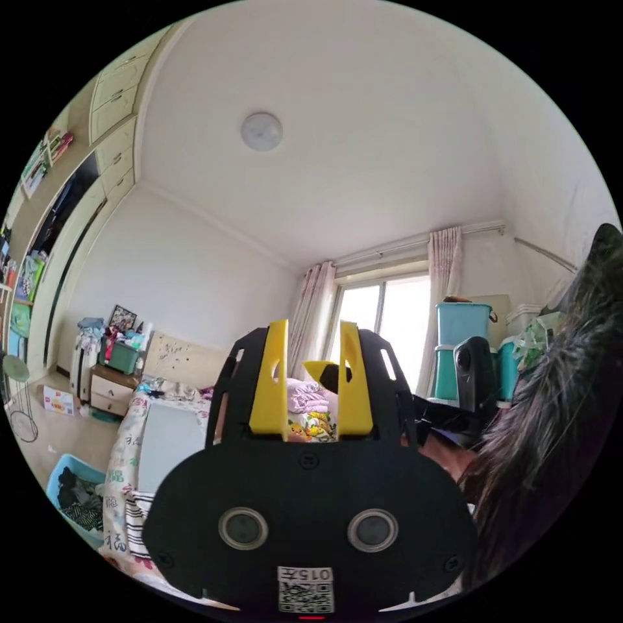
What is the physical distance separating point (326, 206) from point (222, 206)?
184.3 centimetres

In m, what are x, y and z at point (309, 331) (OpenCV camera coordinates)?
(-0.071, 0.236, 3.069)

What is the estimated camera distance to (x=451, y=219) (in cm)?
188.3

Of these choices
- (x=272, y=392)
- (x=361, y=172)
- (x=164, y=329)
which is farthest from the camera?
(x=164, y=329)

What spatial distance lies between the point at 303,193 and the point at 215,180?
1.442m

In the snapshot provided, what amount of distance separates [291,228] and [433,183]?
2299mm

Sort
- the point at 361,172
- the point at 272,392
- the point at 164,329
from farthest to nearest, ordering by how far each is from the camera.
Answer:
the point at 164,329 → the point at 361,172 → the point at 272,392

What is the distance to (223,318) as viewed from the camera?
9.813ft

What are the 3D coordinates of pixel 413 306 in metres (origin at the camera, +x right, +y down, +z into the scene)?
(1.349, -0.144, 2.259)

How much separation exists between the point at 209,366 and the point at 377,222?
3.408 m

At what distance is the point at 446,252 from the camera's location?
1965mm

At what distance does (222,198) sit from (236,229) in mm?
760

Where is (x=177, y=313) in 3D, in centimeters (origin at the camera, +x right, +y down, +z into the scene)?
(-219.9, -6.7, 245.9)

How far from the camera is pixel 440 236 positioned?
2071mm

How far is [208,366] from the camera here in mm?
2557

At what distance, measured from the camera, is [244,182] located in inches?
84.20

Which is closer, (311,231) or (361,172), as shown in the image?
(361,172)

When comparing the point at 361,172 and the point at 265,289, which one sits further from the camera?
the point at 265,289

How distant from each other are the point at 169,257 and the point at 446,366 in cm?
384.0

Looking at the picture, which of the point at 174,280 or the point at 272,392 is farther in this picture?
the point at 174,280

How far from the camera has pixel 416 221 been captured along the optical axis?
2.155 m

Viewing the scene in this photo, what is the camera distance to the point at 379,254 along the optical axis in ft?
9.287

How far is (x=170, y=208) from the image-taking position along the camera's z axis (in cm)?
239.2
